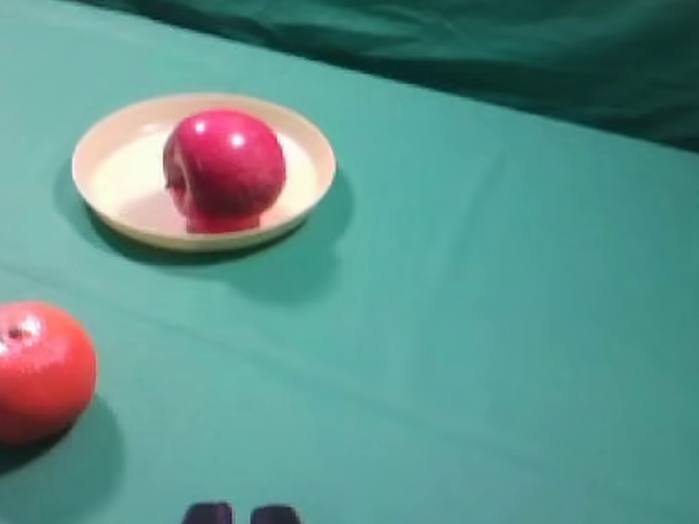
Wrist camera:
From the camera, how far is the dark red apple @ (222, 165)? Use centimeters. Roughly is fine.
46 cm.

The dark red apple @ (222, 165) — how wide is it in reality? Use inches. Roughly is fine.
3 in.

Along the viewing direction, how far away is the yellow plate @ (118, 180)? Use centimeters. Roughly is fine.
53 cm.

